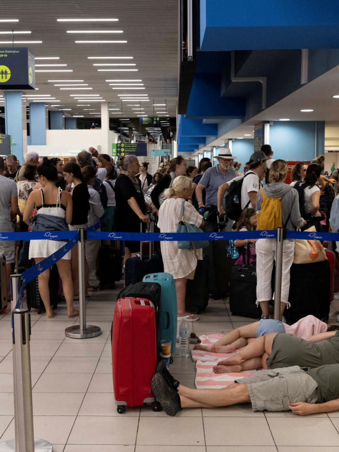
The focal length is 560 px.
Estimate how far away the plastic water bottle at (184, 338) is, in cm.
504.7
